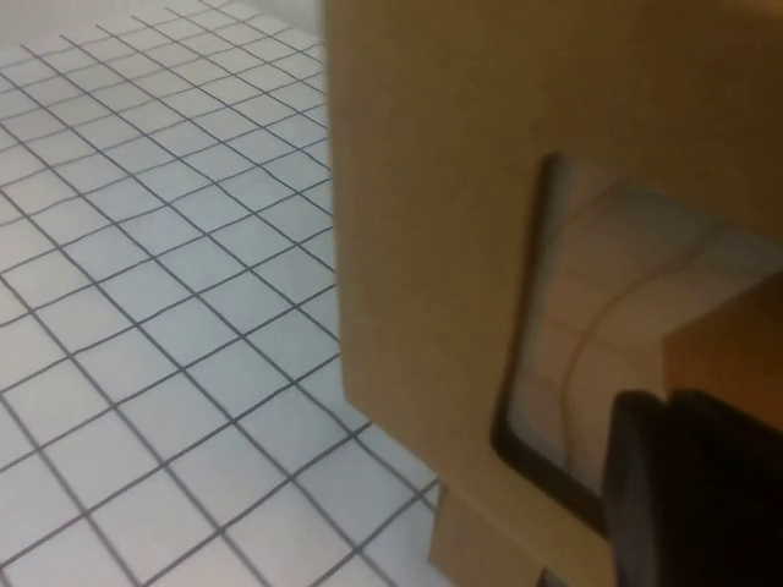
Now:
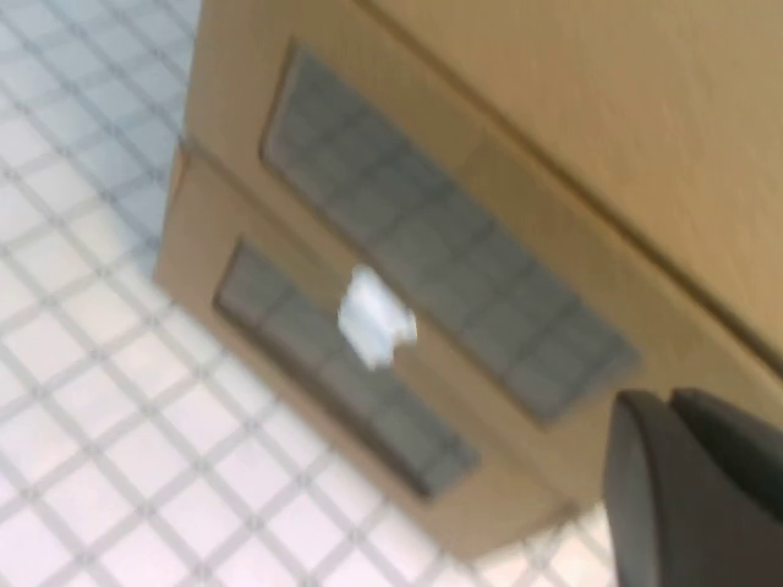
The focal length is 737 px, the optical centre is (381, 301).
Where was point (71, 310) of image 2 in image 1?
out of view
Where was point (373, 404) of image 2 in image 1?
out of view
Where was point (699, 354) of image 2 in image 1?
out of view
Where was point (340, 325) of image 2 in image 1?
out of view
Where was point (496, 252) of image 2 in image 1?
out of view
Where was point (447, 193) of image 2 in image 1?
out of view
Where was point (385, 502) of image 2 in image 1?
out of view
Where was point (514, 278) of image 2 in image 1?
out of view
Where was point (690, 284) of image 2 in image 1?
out of view
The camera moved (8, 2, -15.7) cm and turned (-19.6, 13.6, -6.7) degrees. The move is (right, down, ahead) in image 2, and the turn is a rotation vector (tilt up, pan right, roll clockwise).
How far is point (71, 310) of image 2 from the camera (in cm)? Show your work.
Same point in image 1: out of view, so can't triangulate
Depth ≈ 46.8 cm
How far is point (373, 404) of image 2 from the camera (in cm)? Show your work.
Same point in image 1: out of view, so can't triangulate
Depth ≈ 41.6 cm
